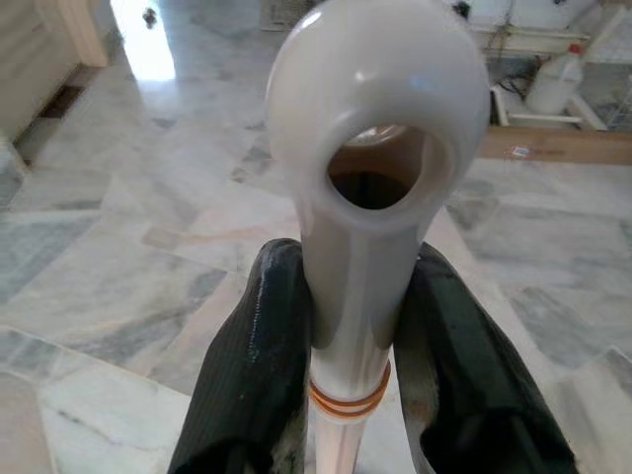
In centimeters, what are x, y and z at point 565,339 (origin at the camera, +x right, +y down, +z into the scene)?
(57.9, 24.1, 95.6)

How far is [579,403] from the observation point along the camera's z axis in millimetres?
862

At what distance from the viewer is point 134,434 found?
2.513 feet

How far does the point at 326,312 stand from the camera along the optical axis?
0.260 feet

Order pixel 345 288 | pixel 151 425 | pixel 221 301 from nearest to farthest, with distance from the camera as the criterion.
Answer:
pixel 345 288, pixel 151 425, pixel 221 301

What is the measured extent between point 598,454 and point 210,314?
33.67 inches

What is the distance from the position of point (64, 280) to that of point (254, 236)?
0.467 meters

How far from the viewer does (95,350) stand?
0.862 m

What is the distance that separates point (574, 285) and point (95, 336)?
118.2 centimetres

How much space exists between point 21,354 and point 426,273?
3.420ft

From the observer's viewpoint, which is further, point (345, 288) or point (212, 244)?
point (212, 244)

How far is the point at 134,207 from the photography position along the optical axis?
112.9 cm

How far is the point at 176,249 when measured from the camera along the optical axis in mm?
1040

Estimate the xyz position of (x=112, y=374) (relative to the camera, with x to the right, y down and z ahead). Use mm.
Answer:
(-437, 285, 832)

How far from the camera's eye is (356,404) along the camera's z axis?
10.9 centimetres

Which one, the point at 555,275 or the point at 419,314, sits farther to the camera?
the point at 555,275

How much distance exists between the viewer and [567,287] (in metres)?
1.056

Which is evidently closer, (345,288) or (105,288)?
(345,288)

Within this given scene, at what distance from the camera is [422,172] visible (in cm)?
6.3

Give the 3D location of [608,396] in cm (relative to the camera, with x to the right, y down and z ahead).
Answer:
(62.5, 34.6, 88.0)

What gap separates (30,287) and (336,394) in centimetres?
109.0

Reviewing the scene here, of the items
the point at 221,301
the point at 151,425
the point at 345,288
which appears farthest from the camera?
the point at 221,301

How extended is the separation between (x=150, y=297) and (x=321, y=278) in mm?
972
